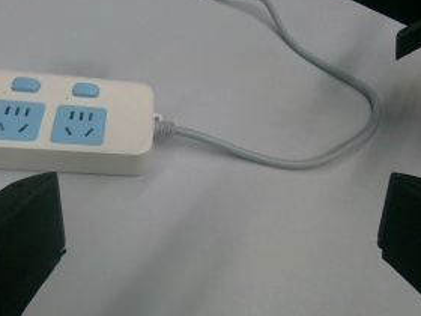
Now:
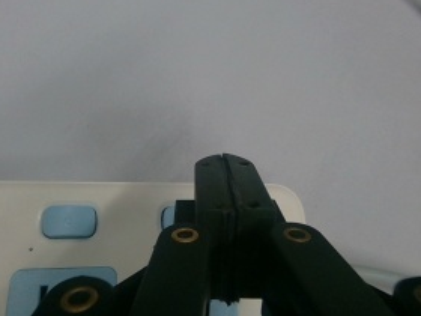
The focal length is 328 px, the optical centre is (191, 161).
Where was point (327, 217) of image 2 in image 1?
[185, 119]
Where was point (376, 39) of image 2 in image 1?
[238, 39]
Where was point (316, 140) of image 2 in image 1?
[186, 84]
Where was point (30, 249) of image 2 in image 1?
[4, 92]
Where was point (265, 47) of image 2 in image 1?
[162, 39]
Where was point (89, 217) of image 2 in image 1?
[36, 84]
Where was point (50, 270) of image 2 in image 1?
[13, 101]
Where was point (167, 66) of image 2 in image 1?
[99, 45]
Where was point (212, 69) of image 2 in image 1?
[127, 48]
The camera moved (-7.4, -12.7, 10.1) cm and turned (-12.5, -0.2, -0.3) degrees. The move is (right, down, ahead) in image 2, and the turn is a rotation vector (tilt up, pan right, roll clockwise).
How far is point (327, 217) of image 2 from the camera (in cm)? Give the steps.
In image 1: (185, 119)
Lens distortion: small
Corrected for the turn = (185, 119) rotated by (12.5, 0.2, 0.3) degrees = (186, 43)
Shift in y = 43 - 217 = -174 px
Pixels from centre = 43 - 161 = -118 px
Depth = (focal length * move down - pixels from centre * move ahead) / shift = (328 * (-12.7) - (-118) * 10.1) / (-174) = (-4165.6 - (-1191.8)) / (-174) = -2973.8 / (-174) = 17.1 cm
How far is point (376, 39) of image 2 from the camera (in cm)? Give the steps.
In image 1: (238, 39)
Lens distortion: small
Corrected for the turn = (238, 39) rotated by (12.5, 0.2, 0.3) degrees = (246, -51)
Shift in x = 246 - 376 = -130 px
Pixels from centre = 246 - 191 = 55 px
Depth = (focal length * move right - pixels from centre * move ahead) / shift = (328 * (-7.4) - 55 * 10.1) / (-130) = (-2427.2 - 555.5) / (-130) = -2982.7 / (-130) = 22.9 cm
